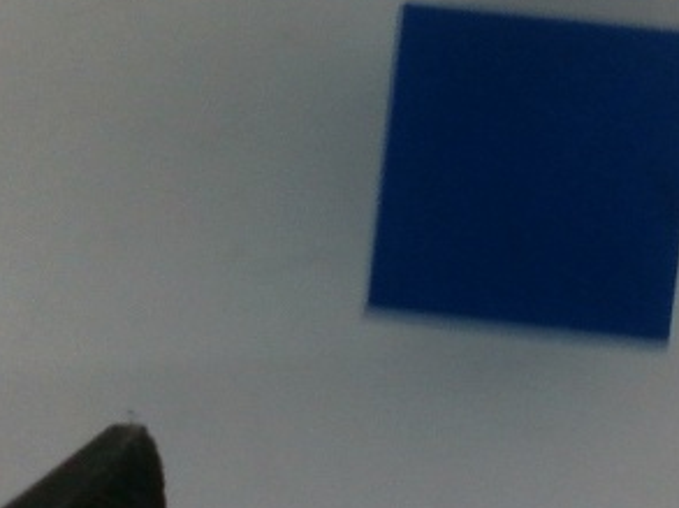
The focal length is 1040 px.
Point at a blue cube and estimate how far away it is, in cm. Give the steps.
Location: (536, 172)
Edge pixels: (518, 326), (553, 19)
Size in the image = √((553 − 518)² + (326 − 19)²) = 309 px
Actual size ≈ 4.9 cm
Depth = focal length × actual size ÷ size in the image = 1040 × 4.9 ÷ 309 = 16.5 cm
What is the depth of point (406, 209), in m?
0.167
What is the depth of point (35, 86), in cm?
22.1
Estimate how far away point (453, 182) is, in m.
0.166
